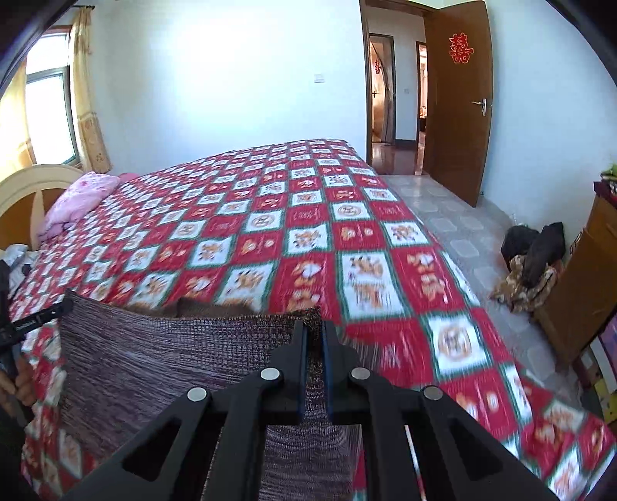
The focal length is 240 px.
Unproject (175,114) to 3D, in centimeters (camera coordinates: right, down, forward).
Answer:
(-120.6, -134.7, 152.7)

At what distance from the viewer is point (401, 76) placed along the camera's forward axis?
8.582 feet

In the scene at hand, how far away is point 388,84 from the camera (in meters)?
2.75

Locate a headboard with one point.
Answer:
(23, 189)

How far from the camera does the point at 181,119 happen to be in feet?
5.17

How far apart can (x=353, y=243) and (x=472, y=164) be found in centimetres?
192.2

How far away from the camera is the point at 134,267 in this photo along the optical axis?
1.350 feet

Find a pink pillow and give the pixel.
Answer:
(77, 200)

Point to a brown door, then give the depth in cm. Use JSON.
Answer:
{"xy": [459, 96], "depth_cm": 137.4}

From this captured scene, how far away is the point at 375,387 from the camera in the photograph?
0.223ft

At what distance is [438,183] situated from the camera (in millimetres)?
2112

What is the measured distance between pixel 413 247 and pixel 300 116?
6.227 feet

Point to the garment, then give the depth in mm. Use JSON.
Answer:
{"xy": [208, 306], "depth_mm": 320}

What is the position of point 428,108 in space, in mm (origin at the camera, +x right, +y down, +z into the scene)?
(1244, -1677, 1894)

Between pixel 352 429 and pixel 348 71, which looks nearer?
pixel 352 429

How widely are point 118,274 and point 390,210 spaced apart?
24.66 inches

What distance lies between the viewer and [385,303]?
0.988ft

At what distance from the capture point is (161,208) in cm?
65.3

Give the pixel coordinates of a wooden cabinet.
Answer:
(590, 278)

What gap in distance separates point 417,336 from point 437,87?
2.56m

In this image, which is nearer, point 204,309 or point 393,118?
point 204,309

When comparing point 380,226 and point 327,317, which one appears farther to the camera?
point 380,226

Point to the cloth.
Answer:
(174,355)
